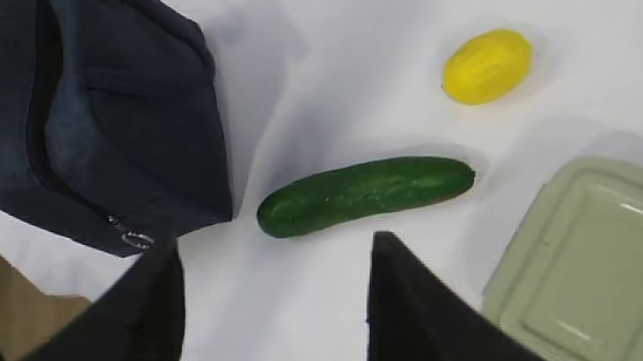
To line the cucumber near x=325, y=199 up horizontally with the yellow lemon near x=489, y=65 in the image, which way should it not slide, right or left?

left

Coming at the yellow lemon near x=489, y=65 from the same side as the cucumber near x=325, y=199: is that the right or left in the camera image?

left

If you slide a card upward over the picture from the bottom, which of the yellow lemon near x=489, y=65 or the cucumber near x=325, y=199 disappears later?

the yellow lemon

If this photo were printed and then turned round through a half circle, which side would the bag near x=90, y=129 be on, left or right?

right

